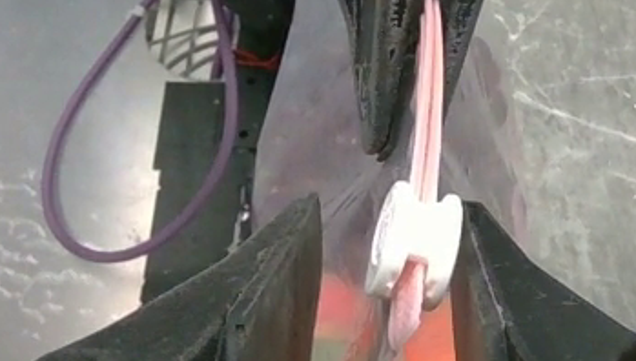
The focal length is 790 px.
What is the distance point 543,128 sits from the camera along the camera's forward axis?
54.7 cm

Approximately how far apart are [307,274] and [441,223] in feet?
0.076

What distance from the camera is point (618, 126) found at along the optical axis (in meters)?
0.542

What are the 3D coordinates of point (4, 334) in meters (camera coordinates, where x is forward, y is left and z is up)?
(0.526, 0.192, -0.094)

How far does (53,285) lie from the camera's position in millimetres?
533

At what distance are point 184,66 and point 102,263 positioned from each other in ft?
0.480

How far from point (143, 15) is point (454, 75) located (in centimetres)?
47.4

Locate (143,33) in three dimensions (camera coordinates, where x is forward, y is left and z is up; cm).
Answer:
(58.6, 12.4, 10.7)

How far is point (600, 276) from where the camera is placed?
51.1cm

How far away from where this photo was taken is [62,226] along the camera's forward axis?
21.18 inches

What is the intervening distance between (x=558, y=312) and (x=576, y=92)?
1.631 feet

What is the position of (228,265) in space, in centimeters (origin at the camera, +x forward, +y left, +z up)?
(11.1, 1.2, -1.1)

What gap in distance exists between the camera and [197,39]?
580mm

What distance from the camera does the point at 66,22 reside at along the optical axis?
0.594 m

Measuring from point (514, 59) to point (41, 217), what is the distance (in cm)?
34.4

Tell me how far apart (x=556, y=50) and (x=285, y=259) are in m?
0.500

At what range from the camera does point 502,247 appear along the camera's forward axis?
11.4cm

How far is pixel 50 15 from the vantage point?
59.7 centimetres
